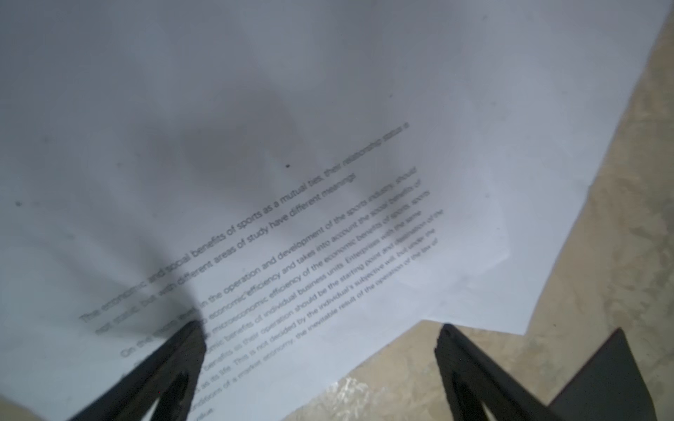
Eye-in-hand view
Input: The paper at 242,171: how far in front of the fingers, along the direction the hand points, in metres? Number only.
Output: 0.023
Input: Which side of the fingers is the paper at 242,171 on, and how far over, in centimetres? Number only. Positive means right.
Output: -3.0
